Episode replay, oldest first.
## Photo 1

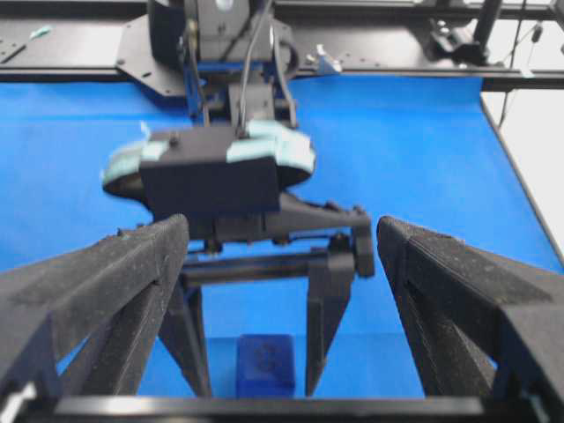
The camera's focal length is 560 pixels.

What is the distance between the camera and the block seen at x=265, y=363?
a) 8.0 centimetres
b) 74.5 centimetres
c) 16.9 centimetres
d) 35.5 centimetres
d

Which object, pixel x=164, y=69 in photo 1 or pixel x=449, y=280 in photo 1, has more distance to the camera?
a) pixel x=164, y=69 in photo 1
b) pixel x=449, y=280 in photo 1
a

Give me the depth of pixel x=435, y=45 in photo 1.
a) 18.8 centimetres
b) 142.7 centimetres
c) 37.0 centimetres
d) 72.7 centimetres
d

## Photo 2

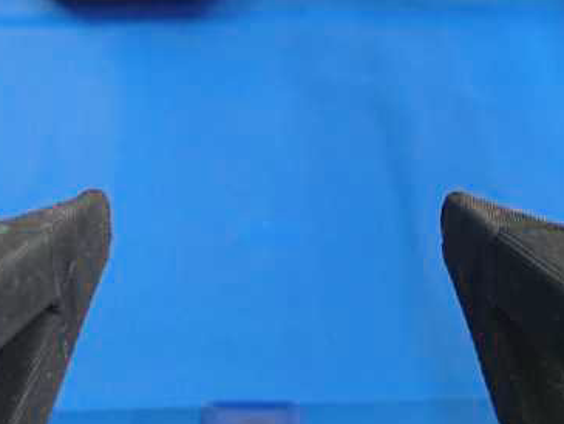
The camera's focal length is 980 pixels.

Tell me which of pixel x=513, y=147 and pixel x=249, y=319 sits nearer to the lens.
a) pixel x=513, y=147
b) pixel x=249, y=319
b

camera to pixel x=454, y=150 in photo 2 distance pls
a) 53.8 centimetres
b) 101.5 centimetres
a

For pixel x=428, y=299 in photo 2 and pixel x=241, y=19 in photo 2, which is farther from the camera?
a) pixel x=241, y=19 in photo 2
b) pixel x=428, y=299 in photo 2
a

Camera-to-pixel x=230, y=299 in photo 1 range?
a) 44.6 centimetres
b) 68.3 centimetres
a

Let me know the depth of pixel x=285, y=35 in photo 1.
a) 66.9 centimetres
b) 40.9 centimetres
a

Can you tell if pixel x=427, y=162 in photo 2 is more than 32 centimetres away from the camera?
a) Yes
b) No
a

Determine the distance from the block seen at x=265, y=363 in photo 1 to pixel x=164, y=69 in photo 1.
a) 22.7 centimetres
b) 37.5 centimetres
b

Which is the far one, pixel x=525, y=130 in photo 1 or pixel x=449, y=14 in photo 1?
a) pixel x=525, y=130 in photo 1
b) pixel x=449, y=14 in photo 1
b

